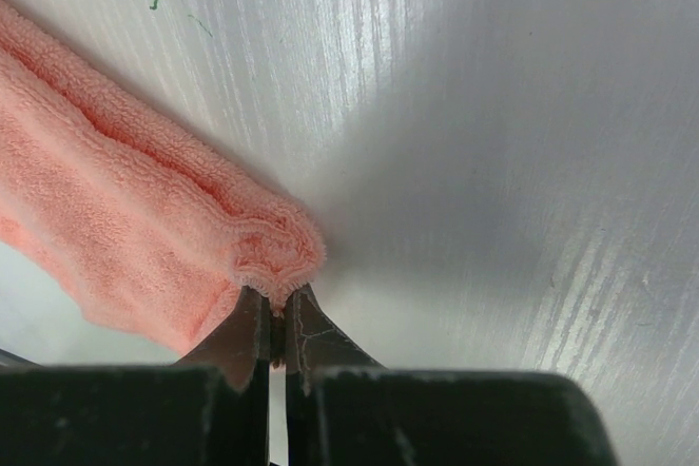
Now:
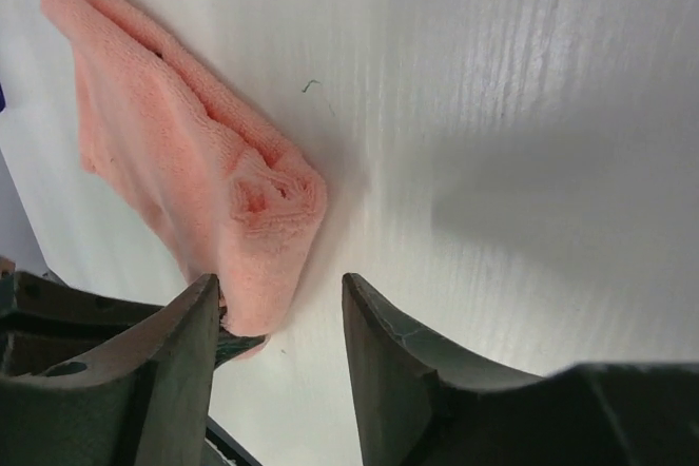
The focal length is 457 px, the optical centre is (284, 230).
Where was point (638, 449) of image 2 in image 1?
on the gripper
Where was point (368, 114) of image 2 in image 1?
[265, 22]
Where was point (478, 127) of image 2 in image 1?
[444, 6]
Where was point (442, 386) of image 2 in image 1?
on the gripper
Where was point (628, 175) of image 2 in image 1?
[693, 32]
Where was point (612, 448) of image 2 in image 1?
on the gripper
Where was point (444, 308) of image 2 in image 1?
[420, 259]
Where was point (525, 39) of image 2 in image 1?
out of view
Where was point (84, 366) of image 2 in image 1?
on the gripper
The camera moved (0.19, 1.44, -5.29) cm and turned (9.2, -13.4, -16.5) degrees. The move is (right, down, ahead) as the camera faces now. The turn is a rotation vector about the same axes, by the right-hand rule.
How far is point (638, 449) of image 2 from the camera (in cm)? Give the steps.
In image 1: it moves with the camera, so can't triangulate
Depth by eye ≈ 3.0 cm
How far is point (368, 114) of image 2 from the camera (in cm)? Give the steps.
In image 1: (265, 22)
Lens distortion: small
Without the rotation = (265, 22) rotated by (-9.2, 13.4, 16.5) degrees = (418, 118)
Shift in x = 418 − 368 = 50 px
Pixels from centre = 418 − 284 = 134 px
Depth = (focal length × move right − pixels from centre × move ahead) ÷ shift = (457 × 0.19 − 134 × (-5.29)) ÷ 50 = (86.83 − (-708.86)) ÷ 50 = 795.69 ÷ 50 = 15.9 cm
